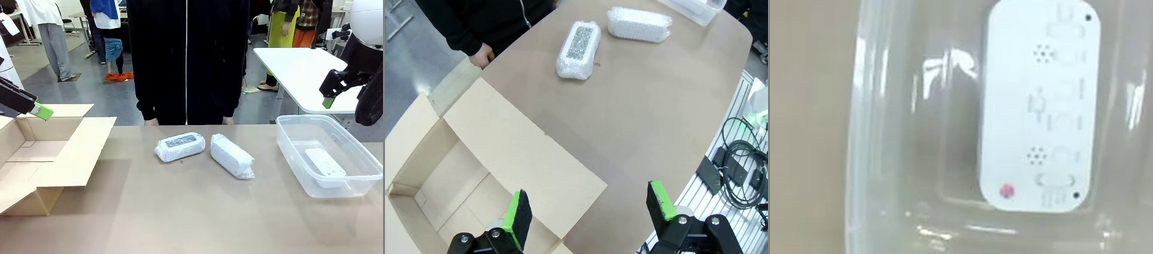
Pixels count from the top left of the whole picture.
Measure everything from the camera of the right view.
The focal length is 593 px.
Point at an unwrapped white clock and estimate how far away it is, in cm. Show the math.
Pixel: (1039, 101)
Endpoints: (982, 100), (1096, 107)
Size in pixels = sqrt((1096 - 982)^2 + (107 - 100)^2) = 114 px
Actual size: about 7.1 cm
Distance from the camera = focal length * actual size / size in pixels = 593 * 7.1 / 114 = 36.9 cm
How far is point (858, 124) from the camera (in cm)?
30.7
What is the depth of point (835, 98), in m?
0.410
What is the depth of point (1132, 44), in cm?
40.9
